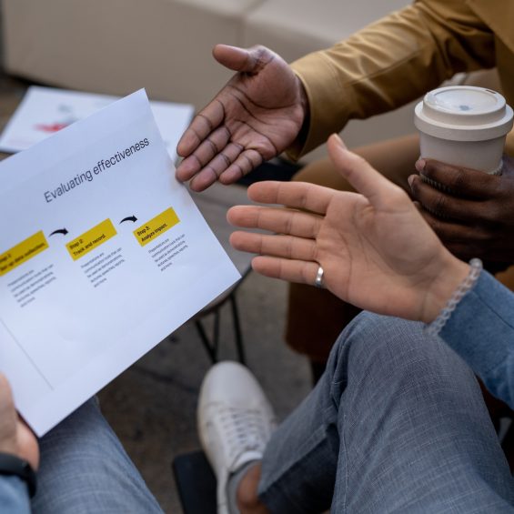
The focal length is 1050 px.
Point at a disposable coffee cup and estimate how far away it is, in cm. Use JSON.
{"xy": [464, 126], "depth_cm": 88.0}
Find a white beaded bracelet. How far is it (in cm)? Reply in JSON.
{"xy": [456, 297], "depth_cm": 78.4}
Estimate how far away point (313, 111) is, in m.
1.070
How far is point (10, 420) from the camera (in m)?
0.780
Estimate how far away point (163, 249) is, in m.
0.899
